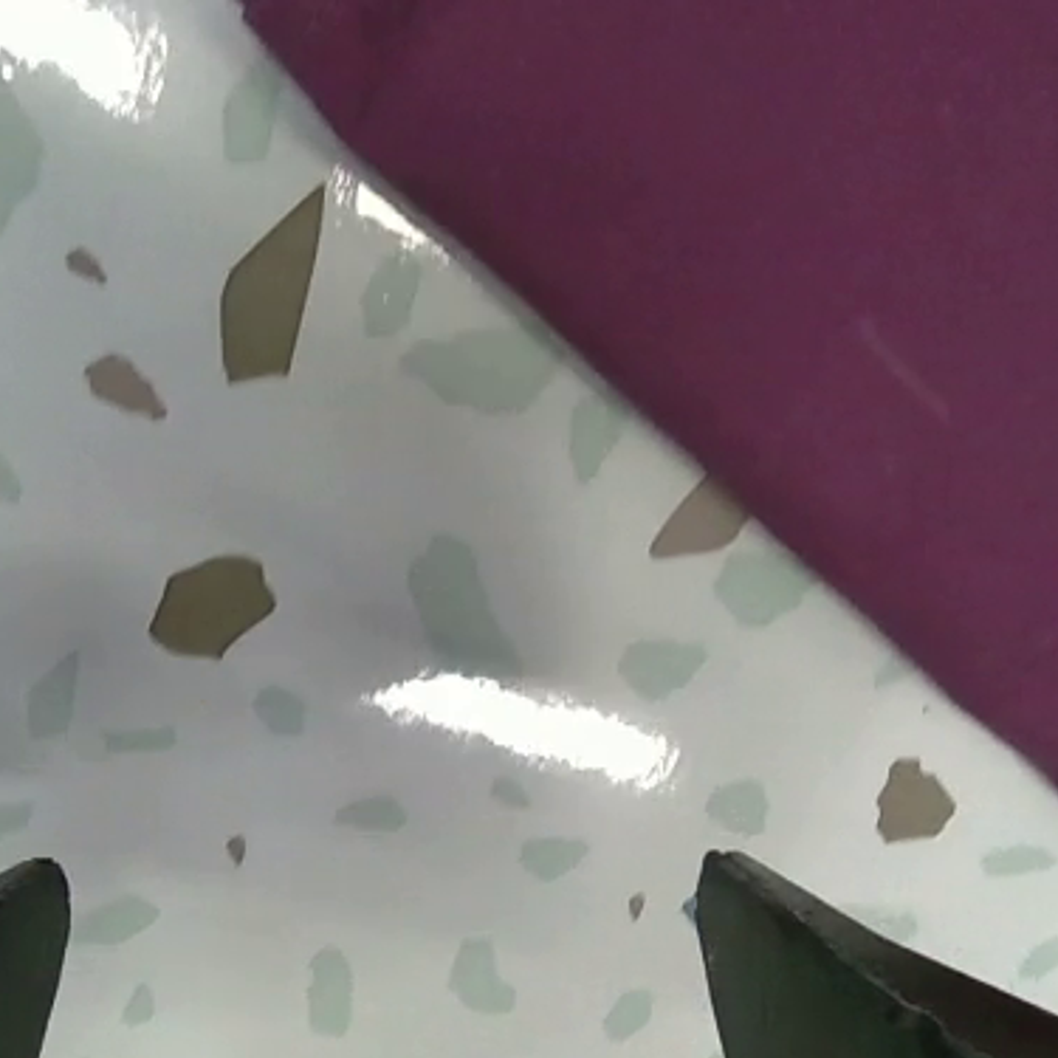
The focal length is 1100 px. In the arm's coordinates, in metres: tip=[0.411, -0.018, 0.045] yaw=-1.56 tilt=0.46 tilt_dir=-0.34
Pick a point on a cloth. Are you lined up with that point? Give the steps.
Cloth: at (963, 275)
Going straight down, the gripper lands at: (359, 765)
Gap right in the picture ~ 0.091 m
Gap up in the picture ~ 0.074 m
Picture right, in the arm's axes = (cos(yaw), sin(yaw)) = (cos(-1.56), sin(-1.56)) = (0.011, -1.000)
Picture up, in the arm's axes = (-sin(yaw), cos(yaw)) = (1.000, 0.011)
Move = gap right * picture right + gap up * picture up = 0.091 * (0.011, -1.000) + 0.074 * (1.000, 0.011) = (0.075, -0.090) m
New position = tip + move = (0.411, -0.018) + (0.075, -0.090) = (0.486, -0.108) m
Distance to move = sqrt(0.075**2 + (-0.090)**2) = 0.117 m
Lined up (within 0.02 m)? 0.117 >= 0.02, so no
